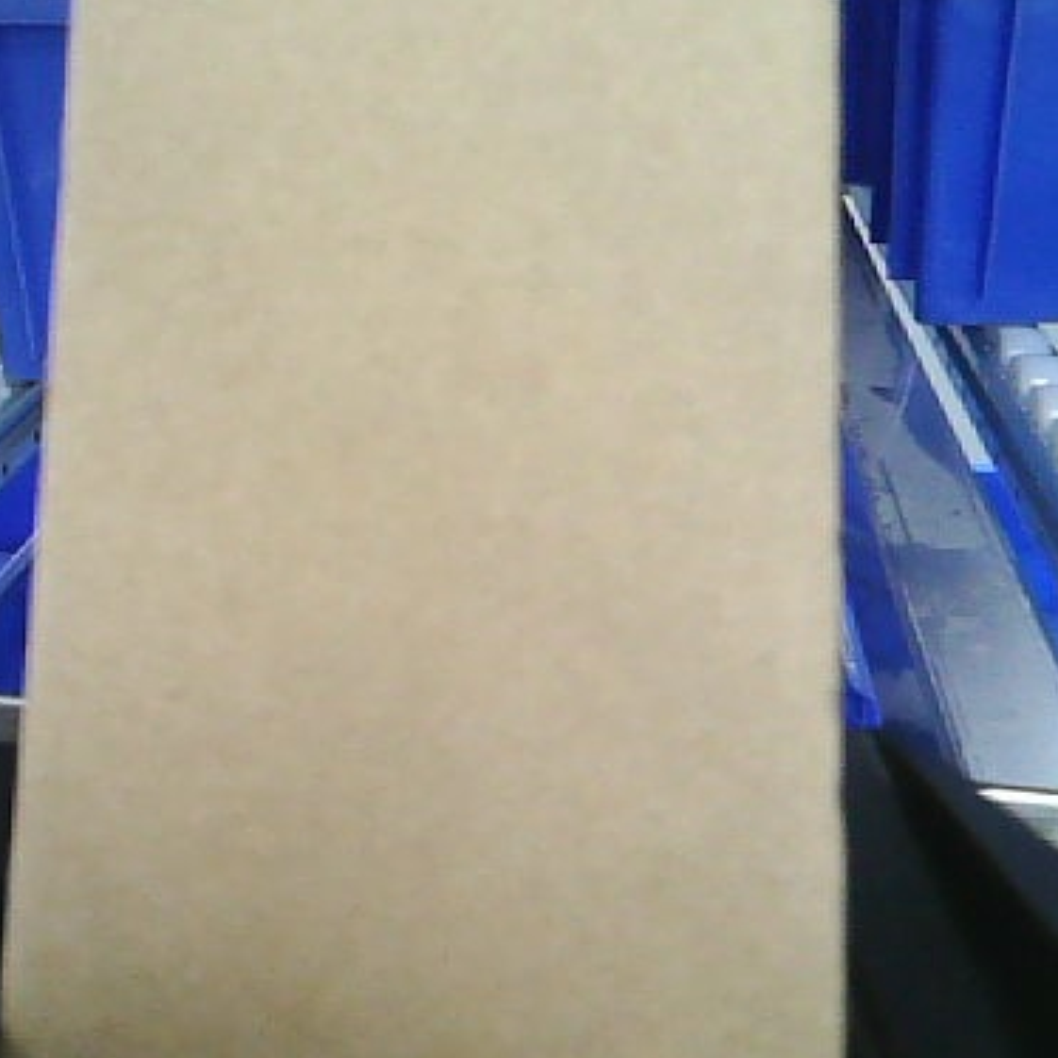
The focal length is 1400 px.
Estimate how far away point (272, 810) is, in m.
0.09
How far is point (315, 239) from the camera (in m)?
0.09
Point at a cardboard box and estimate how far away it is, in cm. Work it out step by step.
Location: (431, 465)
Edge pixels: (43, 492), (835, 492)
Size in the image = 835 - 43 = 792 px
Physical size ~ 4.8 cm
Distance = focal length * physical size / size in the image = 1400 * 4.8 / 792 = 8.5 cm
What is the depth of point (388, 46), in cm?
8.8
